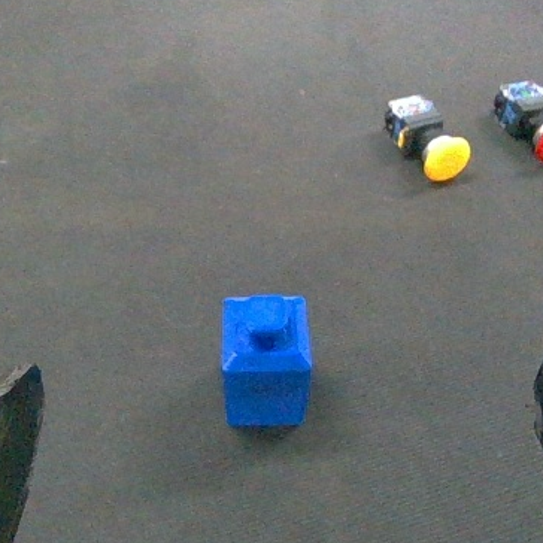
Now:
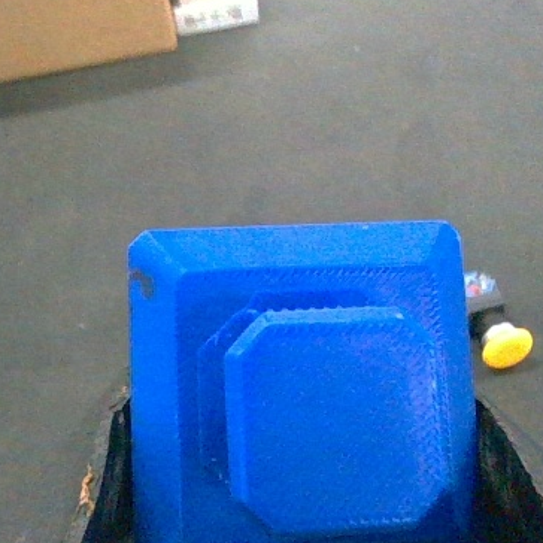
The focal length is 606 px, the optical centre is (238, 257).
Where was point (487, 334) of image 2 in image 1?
[427, 148]
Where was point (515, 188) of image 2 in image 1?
[440, 38]
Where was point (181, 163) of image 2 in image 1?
[99, 16]
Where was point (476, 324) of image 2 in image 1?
[417, 140]
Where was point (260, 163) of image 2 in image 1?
[185, 16]
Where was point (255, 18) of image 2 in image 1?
out of view
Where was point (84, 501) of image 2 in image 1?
on the gripper
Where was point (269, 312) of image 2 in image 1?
out of view
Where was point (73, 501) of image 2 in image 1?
on the gripper
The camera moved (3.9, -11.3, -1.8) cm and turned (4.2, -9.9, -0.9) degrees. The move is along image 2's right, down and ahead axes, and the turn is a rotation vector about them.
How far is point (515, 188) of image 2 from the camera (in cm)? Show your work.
In image 1: (440, 38)
Lens distortion: small
With the camera's turn undone = (440, 38) rotated by (-4.2, 9.9, 0.9) degrees = (561, 77)
Parallax in y = 77 − 188 = -111 px
Pixels from centre = 77 − 257 = -180 px
Depth = (focal length × move down − pixels from centre × move ahead) / parallax = (606 × (-11.3) − (-180) × (-1.8)) / (-111) = (-6847.8 − 324) / (-111) = -7171.8 / (-111) = 64.6 cm
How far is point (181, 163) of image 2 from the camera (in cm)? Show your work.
In image 1: (99, 16)
Lens distortion: small
With the camera's turn undone = (99, 16) rotated by (-4.2, 9.9, 0.9) degrees = (211, 70)
Parallax in y = 70 − 163 = -93 px
Pixels from centre = 70 − 257 = -187 px
Depth = (focal length × move down − pixels from centre × move ahead) / parallax = (606 × (-11.3) − (-187) × (-1.8)) / (-93) = (-6847.8 − 336.6) / (-93) = -7184.4 / (-93) = 77.3 cm
